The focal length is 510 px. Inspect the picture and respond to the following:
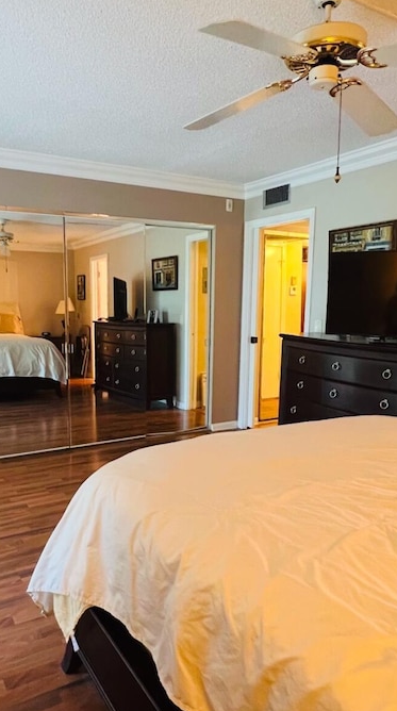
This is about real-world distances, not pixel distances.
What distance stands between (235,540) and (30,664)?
134cm

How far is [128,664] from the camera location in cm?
145

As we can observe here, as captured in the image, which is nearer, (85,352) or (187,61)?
(187,61)

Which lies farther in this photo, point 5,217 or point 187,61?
point 5,217

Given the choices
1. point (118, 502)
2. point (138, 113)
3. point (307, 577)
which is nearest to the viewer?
point (307, 577)

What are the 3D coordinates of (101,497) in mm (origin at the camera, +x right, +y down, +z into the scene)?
(-297, 445, 1617)

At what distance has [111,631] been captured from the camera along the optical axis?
1604 millimetres

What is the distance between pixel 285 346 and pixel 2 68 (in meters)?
2.58

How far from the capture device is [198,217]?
512 centimetres

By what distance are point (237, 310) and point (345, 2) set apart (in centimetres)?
360

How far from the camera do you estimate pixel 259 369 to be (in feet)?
18.0

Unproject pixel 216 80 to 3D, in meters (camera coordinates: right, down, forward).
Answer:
(0.10, -1.43, 2.67)

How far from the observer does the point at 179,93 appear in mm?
2867

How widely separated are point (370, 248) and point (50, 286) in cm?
277

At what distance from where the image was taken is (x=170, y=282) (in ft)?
17.7

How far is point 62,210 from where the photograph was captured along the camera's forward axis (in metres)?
4.50

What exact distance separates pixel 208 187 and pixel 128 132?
5.20 feet

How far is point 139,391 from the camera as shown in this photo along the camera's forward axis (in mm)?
5520

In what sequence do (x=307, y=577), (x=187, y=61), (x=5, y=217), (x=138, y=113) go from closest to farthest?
1. (x=307, y=577)
2. (x=187, y=61)
3. (x=138, y=113)
4. (x=5, y=217)

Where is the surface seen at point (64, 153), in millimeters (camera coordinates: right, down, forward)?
(-1076, -1642, 4281)

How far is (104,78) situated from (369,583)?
8.89 feet

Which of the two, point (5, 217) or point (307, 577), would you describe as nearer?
point (307, 577)

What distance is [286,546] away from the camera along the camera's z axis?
44.8 inches
